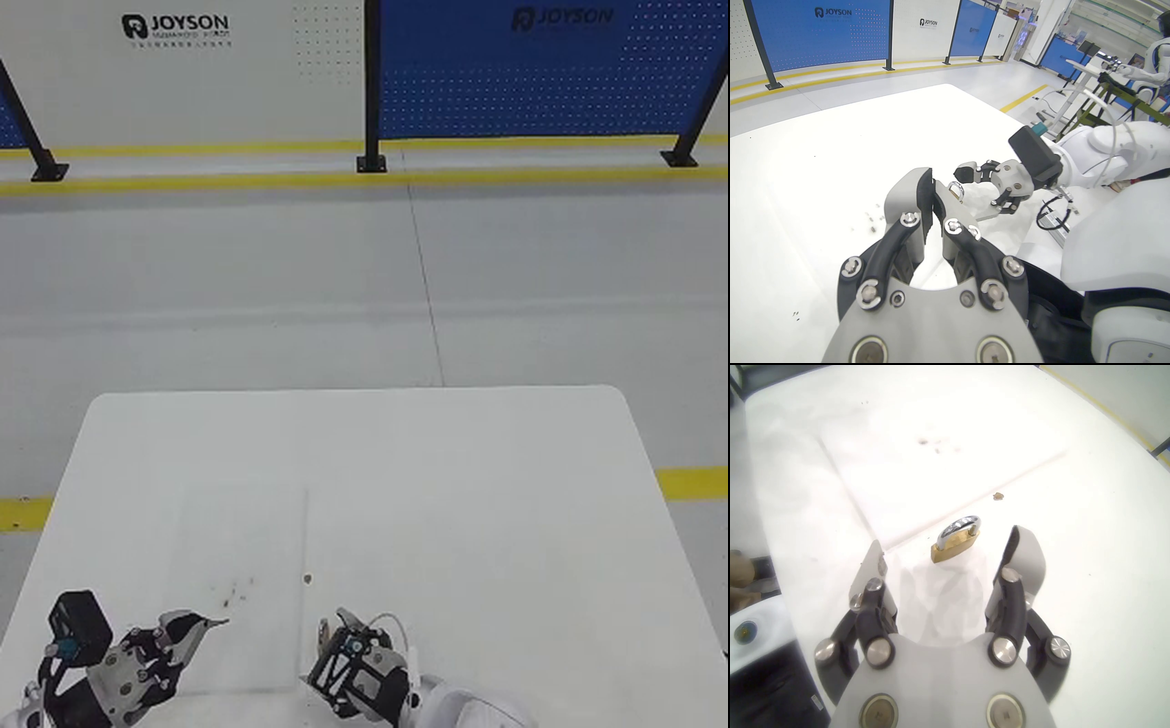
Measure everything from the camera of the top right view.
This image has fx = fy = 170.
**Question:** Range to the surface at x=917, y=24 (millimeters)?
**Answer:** 2288

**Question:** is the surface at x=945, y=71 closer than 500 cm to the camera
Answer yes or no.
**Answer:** yes

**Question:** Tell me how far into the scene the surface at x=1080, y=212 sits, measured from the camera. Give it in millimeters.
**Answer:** 1316

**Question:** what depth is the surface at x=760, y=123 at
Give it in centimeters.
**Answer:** 114.2

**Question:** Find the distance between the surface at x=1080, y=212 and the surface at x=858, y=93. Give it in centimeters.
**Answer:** 237.8

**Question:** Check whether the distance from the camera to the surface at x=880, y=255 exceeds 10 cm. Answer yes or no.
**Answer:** no

